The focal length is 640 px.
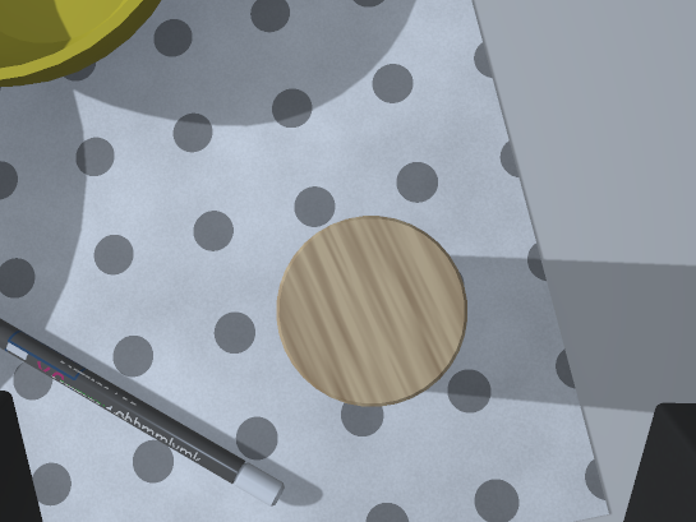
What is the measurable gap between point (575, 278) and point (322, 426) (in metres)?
0.082

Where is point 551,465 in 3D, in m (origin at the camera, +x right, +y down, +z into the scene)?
(0.055, 0.056, 0.175)

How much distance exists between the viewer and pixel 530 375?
178 mm

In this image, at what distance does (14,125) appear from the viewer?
7.58 inches

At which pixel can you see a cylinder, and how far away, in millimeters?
[372, 310], 127 millimeters

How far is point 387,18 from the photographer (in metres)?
0.192

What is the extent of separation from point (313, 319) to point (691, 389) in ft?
0.377

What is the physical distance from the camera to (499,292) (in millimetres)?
181

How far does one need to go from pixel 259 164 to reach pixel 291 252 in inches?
1.11

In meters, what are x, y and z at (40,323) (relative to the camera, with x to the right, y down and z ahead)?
(-0.091, 0.018, 0.185)

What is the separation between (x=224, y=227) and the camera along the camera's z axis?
0.186 m

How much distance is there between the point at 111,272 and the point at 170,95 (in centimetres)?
5.6

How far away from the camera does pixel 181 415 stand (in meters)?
0.180

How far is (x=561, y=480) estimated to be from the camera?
174 mm

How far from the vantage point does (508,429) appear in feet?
0.579

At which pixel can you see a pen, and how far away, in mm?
(101, 392), 175 mm
